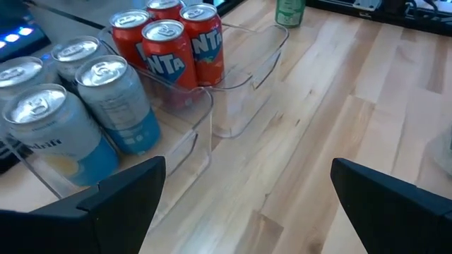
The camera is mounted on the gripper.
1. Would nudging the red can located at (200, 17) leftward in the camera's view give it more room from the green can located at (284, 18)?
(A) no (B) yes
B
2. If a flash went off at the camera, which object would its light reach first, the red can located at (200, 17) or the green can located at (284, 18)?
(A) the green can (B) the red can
B
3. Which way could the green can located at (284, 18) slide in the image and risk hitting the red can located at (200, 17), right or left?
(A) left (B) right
A
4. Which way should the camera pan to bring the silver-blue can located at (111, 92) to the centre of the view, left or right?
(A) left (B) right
A
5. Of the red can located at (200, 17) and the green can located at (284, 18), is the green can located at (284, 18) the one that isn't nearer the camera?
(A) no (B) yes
B
